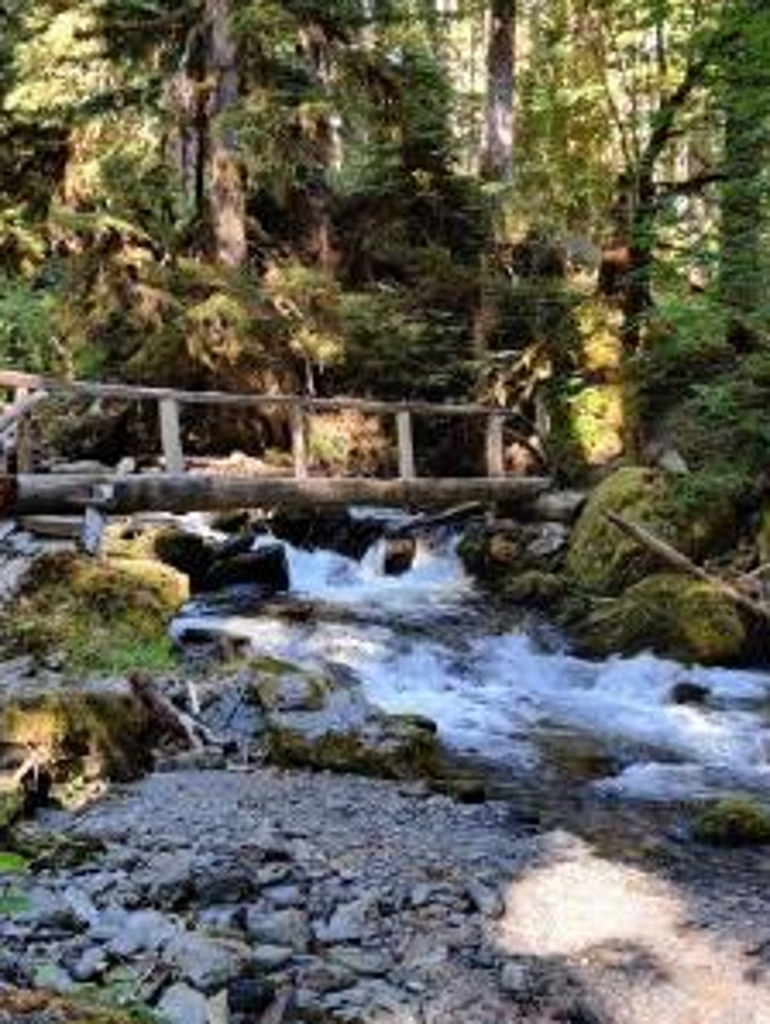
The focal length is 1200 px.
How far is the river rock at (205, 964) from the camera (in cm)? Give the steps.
Edge pixels: (164, 960), (246, 960)
True span ~ 32.0 cm
Span in pixels = 246 - 164 = 82 px
Depth = focal length * true span / span in pixels = 1200 * 32.0 / 82 = 468.3 cm
